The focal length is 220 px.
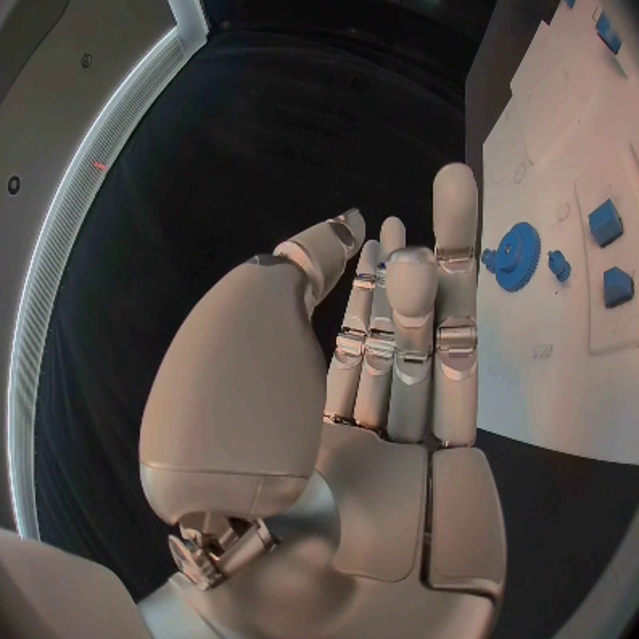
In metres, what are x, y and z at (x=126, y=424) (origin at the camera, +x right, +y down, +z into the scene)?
(-0.730, 0.340, 0.612)

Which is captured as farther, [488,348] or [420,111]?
[420,111]

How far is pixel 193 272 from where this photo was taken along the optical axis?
642 mm

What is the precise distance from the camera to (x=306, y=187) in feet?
2.089

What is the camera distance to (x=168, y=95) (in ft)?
2.452

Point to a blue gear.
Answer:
[519,253]

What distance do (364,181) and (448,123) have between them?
17.74 inches

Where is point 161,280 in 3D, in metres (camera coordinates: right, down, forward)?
(-0.557, -0.100, 0.649)

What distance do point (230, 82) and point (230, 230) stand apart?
64.4 centimetres

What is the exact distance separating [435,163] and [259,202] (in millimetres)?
609

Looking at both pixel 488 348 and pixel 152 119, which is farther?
pixel 152 119

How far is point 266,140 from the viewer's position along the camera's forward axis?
663 millimetres

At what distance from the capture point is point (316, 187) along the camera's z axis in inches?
24.98

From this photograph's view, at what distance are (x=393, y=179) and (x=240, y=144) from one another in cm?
55.6

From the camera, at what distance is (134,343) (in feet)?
2.088

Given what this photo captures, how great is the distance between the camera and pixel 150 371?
24.61 inches

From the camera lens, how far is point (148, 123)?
0.740 meters
